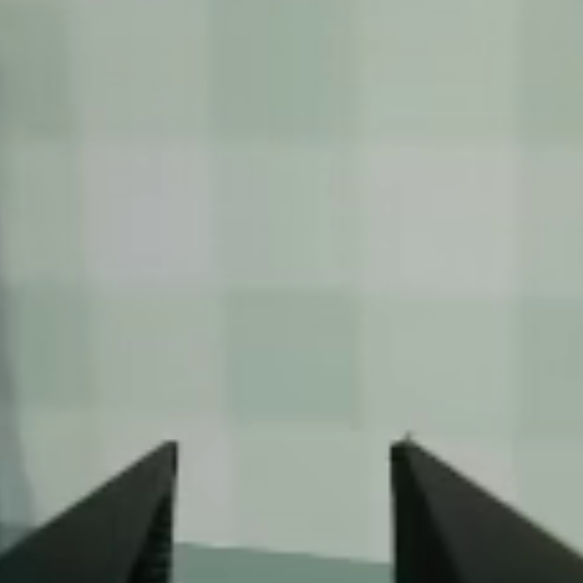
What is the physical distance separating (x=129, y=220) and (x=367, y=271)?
0.226ft

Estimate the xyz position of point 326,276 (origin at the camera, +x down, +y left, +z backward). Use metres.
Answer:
(-0.004, -0.010, -0.316)

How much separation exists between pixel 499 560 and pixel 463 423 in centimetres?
17.2

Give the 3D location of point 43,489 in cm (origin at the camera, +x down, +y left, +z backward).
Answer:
(6.1, 7.7, -36.0)

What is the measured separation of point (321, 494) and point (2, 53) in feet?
0.506

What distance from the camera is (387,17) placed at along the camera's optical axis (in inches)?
11.49

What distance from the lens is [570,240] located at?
29.7cm

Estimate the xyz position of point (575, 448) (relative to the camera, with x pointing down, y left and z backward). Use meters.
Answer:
(0.042, -0.076, -0.313)

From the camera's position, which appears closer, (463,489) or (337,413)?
(463,489)

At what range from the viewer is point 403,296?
31.2cm

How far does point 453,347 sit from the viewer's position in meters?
0.313

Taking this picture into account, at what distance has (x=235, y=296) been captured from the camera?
32.5cm

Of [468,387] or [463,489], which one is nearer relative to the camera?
[463,489]

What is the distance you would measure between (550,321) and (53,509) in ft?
0.536

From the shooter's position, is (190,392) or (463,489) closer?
(463,489)

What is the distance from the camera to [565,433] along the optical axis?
31.3 centimetres

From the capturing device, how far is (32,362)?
348 mm

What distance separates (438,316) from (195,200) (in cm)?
7.4

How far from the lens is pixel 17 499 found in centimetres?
36.4

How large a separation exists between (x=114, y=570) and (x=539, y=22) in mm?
190

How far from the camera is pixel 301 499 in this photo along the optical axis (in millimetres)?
339
